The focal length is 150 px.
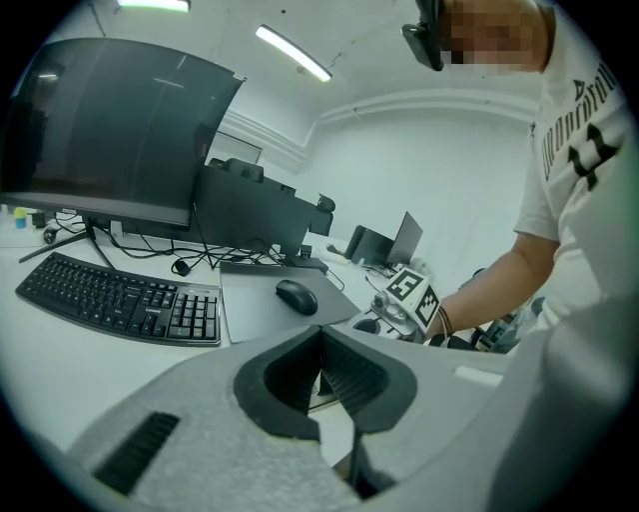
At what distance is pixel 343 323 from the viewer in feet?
1.239

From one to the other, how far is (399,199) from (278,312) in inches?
77.85

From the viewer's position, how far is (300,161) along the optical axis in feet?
11.101

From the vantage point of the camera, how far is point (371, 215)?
2025 millimetres

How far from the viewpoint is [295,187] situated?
3620mm

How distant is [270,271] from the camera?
44.0cm

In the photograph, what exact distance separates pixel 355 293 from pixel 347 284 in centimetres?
6.4

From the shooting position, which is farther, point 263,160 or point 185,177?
point 263,160

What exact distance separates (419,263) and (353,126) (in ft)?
9.120

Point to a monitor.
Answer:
(110, 131)

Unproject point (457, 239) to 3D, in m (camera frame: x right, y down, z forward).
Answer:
(1.409, -0.122, 1.232)

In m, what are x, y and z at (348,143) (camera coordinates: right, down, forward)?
(0.546, -2.013, 2.456)

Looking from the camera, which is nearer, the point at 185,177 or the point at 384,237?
the point at 185,177

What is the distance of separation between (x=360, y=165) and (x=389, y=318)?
2567 mm

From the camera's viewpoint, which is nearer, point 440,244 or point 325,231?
point 440,244

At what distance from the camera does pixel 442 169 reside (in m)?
1.348

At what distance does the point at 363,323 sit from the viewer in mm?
250

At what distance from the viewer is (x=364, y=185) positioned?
7.037 feet
